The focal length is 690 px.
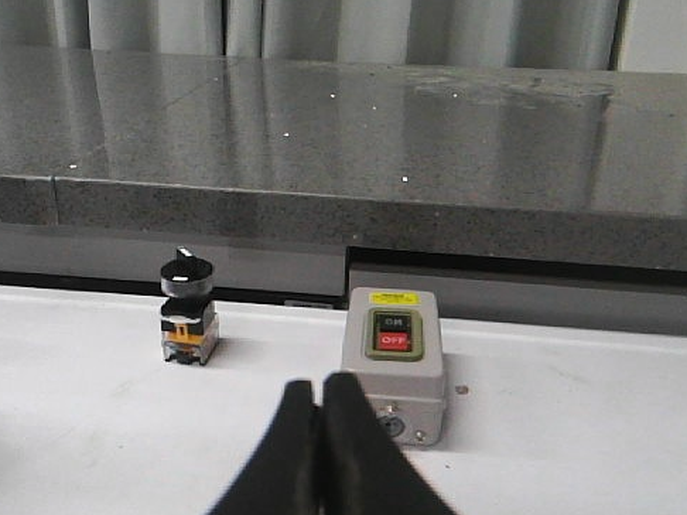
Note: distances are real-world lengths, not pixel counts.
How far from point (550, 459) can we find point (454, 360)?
103 millimetres

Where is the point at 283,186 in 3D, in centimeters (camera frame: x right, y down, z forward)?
(-4.5, -5.3, 51.3)

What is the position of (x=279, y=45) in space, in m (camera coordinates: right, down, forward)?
(-0.099, -0.326, 1.066)

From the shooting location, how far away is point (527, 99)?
2.742 feet

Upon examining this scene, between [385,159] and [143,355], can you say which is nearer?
[143,355]

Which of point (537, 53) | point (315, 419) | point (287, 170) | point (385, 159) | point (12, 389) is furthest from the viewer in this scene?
point (537, 53)

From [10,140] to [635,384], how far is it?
52.9cm

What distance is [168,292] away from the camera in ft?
1.451

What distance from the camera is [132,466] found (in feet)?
1.240

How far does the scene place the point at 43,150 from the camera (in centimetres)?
57.2

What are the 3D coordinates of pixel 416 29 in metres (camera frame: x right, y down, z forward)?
(0.111, -0.350, 1.066)

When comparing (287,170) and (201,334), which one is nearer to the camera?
(201,334)

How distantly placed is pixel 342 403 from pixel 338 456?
14 millimetres

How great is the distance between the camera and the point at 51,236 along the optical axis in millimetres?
546

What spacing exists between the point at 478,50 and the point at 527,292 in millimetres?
666

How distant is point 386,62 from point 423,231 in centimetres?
64.8

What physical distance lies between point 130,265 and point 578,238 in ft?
1.109

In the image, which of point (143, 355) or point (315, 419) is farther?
point (143, 355)

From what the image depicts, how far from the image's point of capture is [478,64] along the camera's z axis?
3.583ft

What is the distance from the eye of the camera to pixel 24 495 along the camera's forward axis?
1.163ft

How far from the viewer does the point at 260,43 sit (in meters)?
1.068

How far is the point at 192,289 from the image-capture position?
44.2 centimetres

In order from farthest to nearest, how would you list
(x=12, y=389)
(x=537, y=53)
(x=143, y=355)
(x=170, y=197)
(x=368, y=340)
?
(x=537, y=53) > (x=170, y=197) > (x=143, y=355) > (x=12, y=389) > (x=368, y=340)
